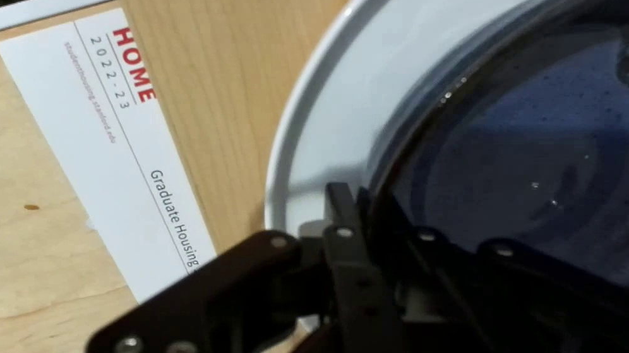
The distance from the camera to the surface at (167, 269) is 26.4 cm.
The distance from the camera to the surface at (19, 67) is 18.9 cm.
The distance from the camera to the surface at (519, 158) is 20.2 cm.
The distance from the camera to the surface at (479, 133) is 19.3 cm.
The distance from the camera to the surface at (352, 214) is 14.3 cm.
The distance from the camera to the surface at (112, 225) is 24.0 cm.
